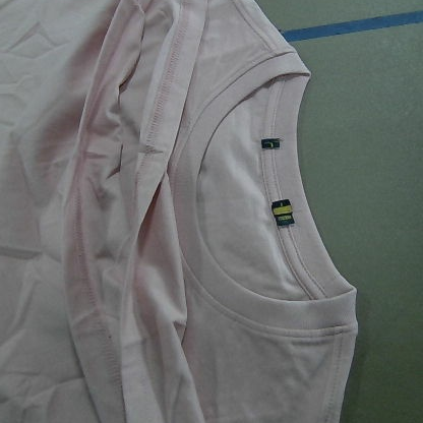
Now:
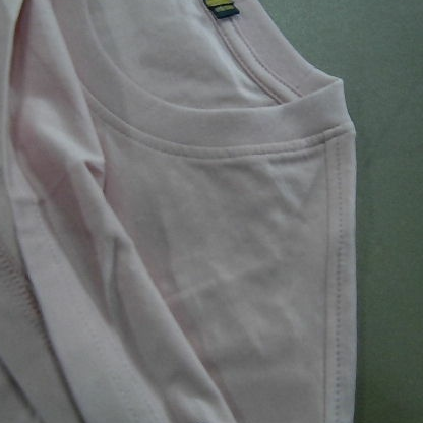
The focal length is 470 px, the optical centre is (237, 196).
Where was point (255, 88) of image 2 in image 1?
[294, 283]
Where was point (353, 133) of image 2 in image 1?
[355, 332]
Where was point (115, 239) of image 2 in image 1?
[181, 376]
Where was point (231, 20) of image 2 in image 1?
[287, 227]
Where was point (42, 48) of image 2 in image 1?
[161, 228]
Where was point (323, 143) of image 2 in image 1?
[333, 335]
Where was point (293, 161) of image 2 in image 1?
[310, 342]
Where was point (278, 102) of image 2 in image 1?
[308, 295]
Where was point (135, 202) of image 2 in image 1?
[201, 348]
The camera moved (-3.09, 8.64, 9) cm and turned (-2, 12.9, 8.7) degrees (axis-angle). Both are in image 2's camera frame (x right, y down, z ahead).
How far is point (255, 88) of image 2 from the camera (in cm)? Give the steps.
Same point in image 1: (294, 283)
Lens distortion: small
With the camera's turn undone = (294, 283) rotated by (2, -12.9, -8.7) degrees = (199, 264)
Shift in y = 264 - 88 = 176 px
Pixels from centre = 264 - 196 = 68 px
Depth = (focal length × move down - pixels from centre × move ahead) / shift = (470 × 8.64 - 68 × 9) / 176 = (4060.8 - 612) / 176 = 3448.8 / 176 = 19.6 cm
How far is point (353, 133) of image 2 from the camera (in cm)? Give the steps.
Same point in image 1: (355, 332)
Lens distortion: small
With the camera's turn undone = (355, 332) rotated by (2, -12.9, -8.7) degrees = (264, 299)
Shift in y = 299 - 133 = 166 px
Pixels from centre = 299 - 196 = 103 px
Depth = (focal length × move down - pixels from centre × move ahead) / shift = (470 × 8.64 - 103 × 9) / 166 = (4060.8 - 927) / 166 = 3133.8 / 166 = 18.9 cm
